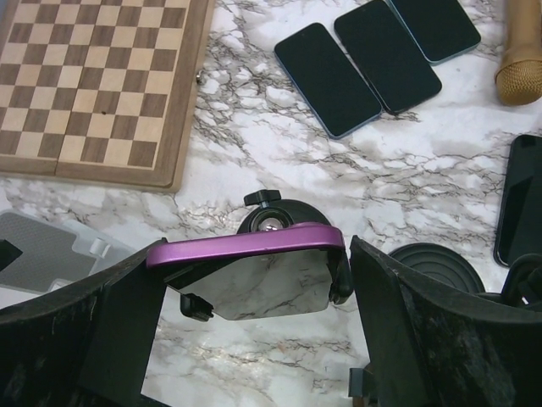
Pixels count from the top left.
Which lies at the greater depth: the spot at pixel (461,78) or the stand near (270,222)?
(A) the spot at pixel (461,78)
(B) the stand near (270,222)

(A) the spot at pixel (461,78)

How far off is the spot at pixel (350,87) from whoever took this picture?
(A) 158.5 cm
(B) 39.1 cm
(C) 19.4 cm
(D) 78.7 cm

(B) 39.1 cm

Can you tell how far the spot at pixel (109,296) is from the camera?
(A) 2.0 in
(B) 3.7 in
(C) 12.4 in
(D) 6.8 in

(B) 3.7 in

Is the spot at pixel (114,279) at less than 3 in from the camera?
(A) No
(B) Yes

(A) No

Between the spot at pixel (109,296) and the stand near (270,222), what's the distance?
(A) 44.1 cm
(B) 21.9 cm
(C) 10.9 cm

(C) 10.9 cm

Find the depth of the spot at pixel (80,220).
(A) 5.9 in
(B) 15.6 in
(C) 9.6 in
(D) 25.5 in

(B) 15.6 in

